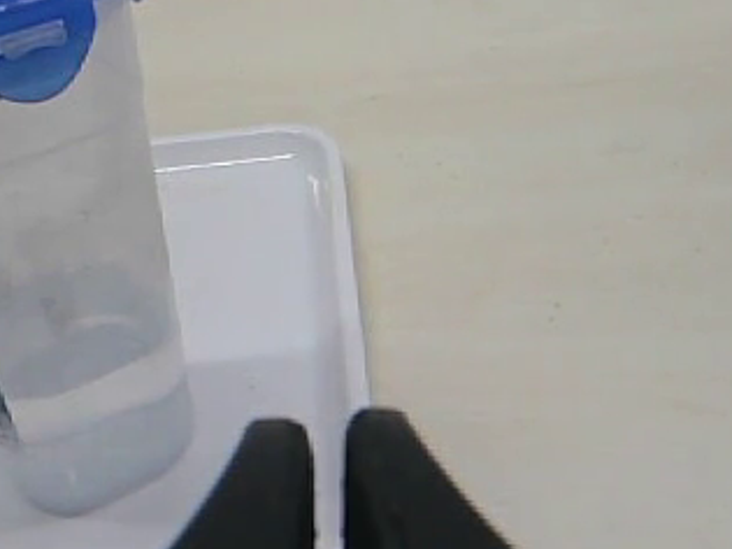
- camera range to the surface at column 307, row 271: 47.0 centimeters.
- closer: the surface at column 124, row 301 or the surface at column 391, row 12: The surface at column 124, row 301.
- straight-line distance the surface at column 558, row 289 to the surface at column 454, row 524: 36.7 centimeters.
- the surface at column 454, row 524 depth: 9.2 centimeters.
